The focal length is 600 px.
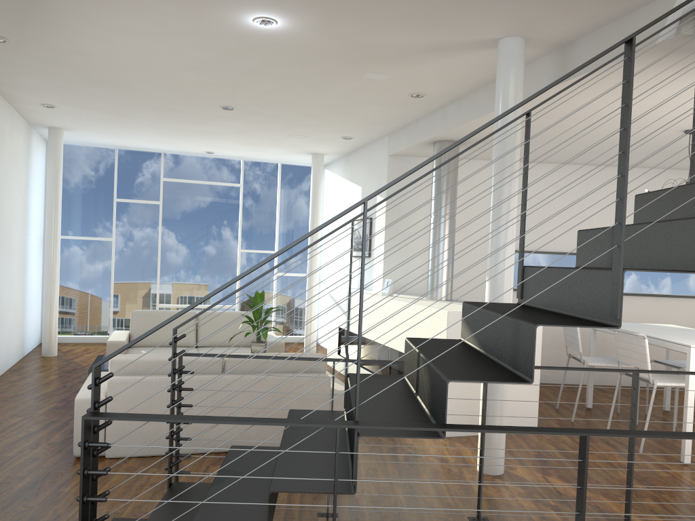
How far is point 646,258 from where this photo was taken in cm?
205

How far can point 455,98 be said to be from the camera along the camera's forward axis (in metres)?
4.51

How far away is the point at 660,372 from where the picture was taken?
107 inches

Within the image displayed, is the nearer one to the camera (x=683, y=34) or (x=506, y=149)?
(x=683, y=34)

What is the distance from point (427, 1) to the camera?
2870 mm

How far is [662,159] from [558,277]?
409 centimetres

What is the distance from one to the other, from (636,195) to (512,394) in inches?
76.8

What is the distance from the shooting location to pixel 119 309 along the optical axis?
753 cm

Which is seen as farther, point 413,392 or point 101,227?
point 101,227

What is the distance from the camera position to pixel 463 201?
597 cm

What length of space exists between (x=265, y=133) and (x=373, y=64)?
8.21 feet

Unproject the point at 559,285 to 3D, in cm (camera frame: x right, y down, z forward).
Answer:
(76, 3, 217)

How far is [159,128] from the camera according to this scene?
610cm

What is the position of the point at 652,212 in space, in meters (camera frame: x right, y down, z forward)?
(1.26, -0.26, 2.48)

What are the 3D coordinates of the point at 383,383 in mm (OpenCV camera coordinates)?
(143, 432, 2421)

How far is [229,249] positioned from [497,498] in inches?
229

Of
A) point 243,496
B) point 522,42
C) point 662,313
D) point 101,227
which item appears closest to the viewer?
point 243,496

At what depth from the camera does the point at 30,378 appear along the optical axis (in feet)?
17.3

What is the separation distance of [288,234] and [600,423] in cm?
483

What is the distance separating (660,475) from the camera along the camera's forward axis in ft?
11.3

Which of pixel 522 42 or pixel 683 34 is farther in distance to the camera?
pixel 522 42

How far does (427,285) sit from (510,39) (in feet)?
7.80

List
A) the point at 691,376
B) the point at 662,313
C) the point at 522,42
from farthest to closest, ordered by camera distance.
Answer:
the point at 662,313 → the point at 691,376 → the point at 522,42
